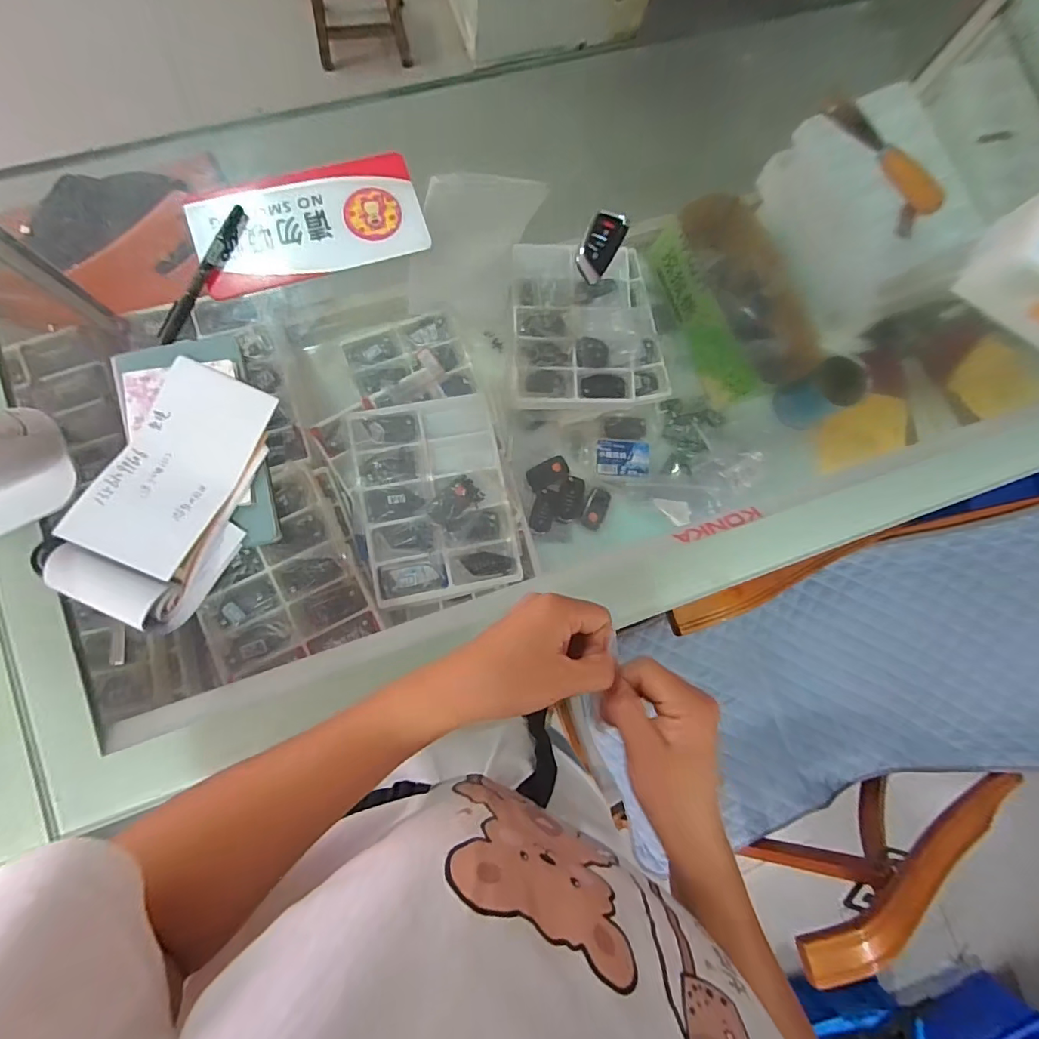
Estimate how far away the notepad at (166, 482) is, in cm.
37.9
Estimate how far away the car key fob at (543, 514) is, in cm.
73.2
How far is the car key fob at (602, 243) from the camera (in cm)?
46.0
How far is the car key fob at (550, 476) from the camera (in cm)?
74.3
